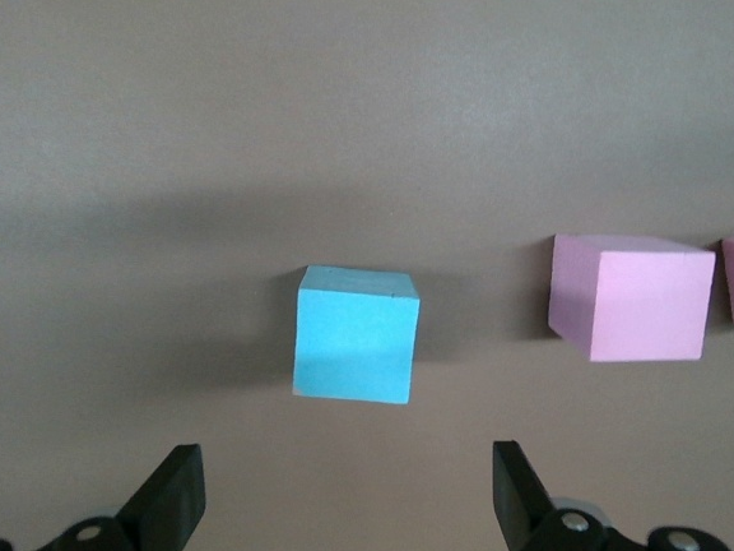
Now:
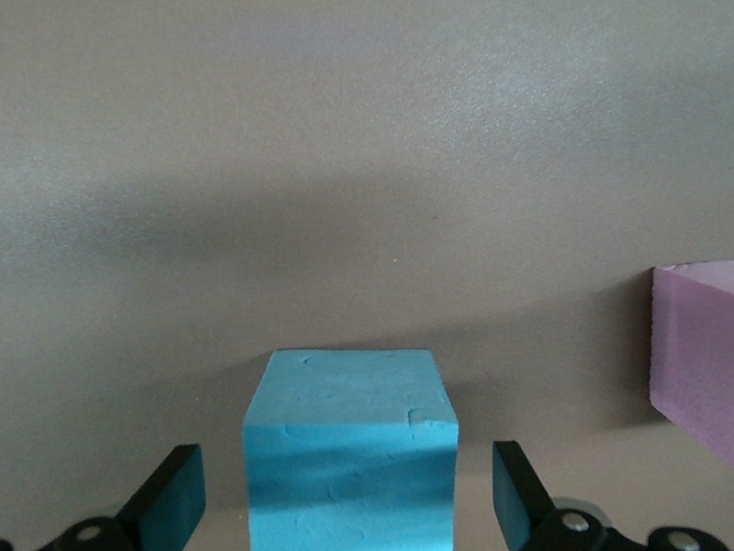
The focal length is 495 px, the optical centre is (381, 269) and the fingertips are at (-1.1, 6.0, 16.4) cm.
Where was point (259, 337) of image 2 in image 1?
[300, 256]
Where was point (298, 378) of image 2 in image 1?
[327, 276]
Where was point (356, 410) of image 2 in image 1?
[362, 289]
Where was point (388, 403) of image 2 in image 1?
[380, 289]
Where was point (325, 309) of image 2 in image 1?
[342, 246]
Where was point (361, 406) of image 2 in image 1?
[365, 288]
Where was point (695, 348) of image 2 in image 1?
[569, 281]
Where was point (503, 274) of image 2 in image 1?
[458, 231]
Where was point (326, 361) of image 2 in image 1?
[343, 272]
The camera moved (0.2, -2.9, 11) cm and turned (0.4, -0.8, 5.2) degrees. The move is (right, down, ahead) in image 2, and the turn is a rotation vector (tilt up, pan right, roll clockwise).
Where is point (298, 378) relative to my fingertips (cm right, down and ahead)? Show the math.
In image 1: (327, 276)
Lens distortion: small
Corrected for the turn = (327, 276) rotated by (-0.4, 0.8, -5.2) degrees = (335, 284)
Disparity in y = 284 - 378 = -94 px
Pixels from centre = 284 - 269 = 15 px
Depth = (focal length * move down - pixels from centre * move ahead) / disparity = (495 * (-2.9) - 15 * 11) / (-94) = (-1435.5 - 165) / (-94) = -1600.5 / (-94) = 17.0 cm
Right of the camera = (x - centre x) * depth / focal length = (298 - 381) * 17.0 / 495 = -2.9 cm
Down from the camera = (y - centre y) * depth / focal length = (378 - 269) * 17.0 / 495 = 3.7 cm
From the fingertips = (right, down, depth) - fingertips = (-2.9, 3.7, 17.0) - (-1.1, 6.0, 16.4) = (-1.8, -2.3, 0.6) cm
Between the fingers? no
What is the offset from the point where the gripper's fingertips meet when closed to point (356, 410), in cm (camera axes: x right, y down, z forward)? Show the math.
In image 1: (362, 289)
Lens distortion: small
Corrected for the turn = (362, 289) rotated by (-0.4, 0.8, -5.2) degrees = (371, 294)
Disparity in y = 294 - 410 = -116 px
Pixels from centre = 294 - 269 = 25 px
Depth = (focal length * move down - pixels from centre * move ahead) / disparity = (495 * (-2.9) - 25 * 11) / (-116) = (-1435.5 - 275) / (-116) = -1710.5 / (-116) = 14.7 cm
Right of the camera = (x - centre x) * depth / focal length = (356 - 381) * 14.7 / 495 = -0.7 cm
Down from the camera = (y - centre y) * depth / focal length = (410 - 269) * 14.7 / 495 = 4.2 cm
From the fingertips = (right, down, depth) - fingertips = (-0.7, 4.2, 14.7) - (-1.1, 6.0, 16.4) = (0.4, -1.8, -1.7) cm
Between the fingers? no
